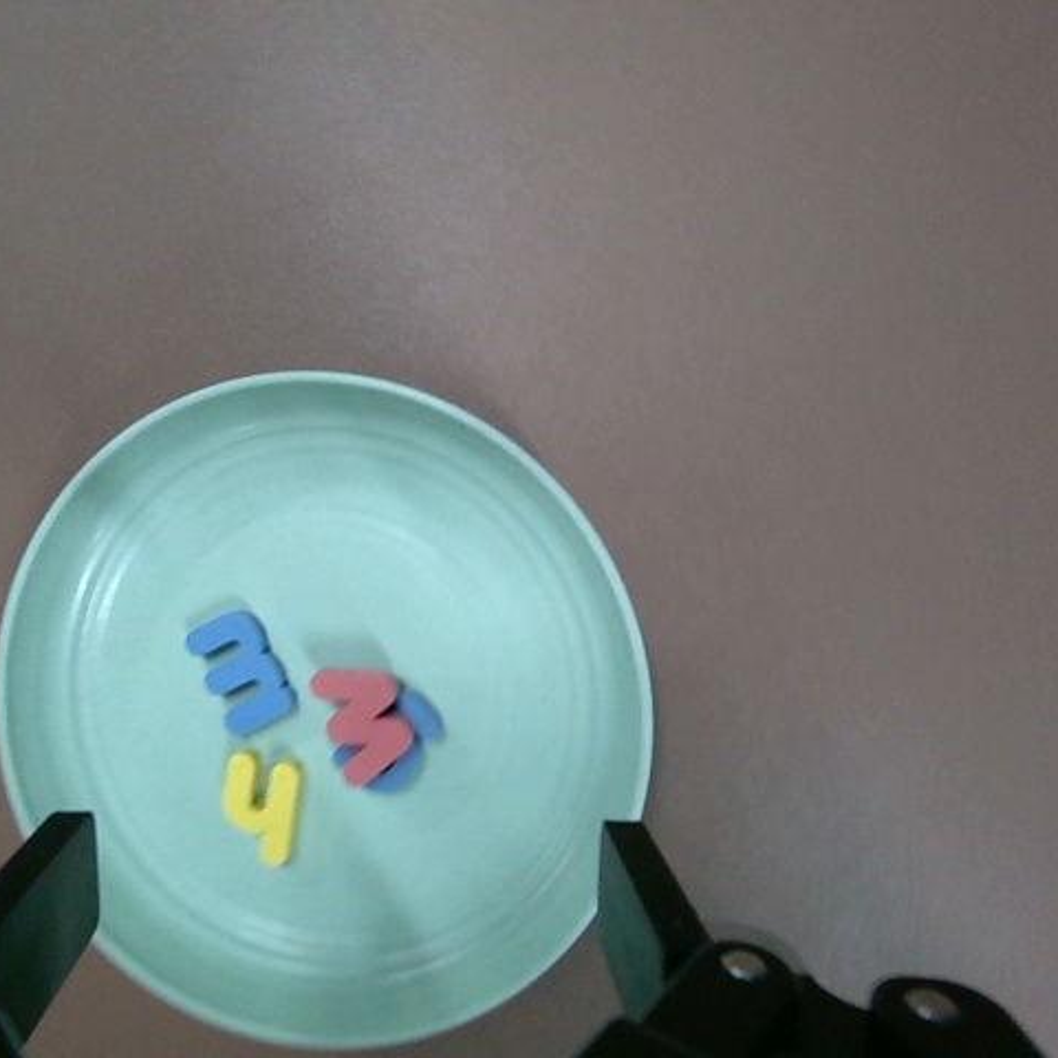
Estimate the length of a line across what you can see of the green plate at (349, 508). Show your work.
Actual size ≈ 19.8 cm
Opposite edges: (142, 422), (512, 994)
Apparent size = √((512 - 142)² + (994 - 422)²) = 681 px
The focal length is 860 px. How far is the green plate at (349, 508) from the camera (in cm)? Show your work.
Distance from the camera = focal length × actual size / apparent size = 860 × 19.8 / 681 = 25.0 cm
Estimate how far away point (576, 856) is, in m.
0.246
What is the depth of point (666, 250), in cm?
25.3
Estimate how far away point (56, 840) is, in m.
0.137
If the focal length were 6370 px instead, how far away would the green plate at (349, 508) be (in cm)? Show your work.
Distance from the camera = focal length × actual size / apparent size = 6370 × 19.8 / 681 = 185.2 cm
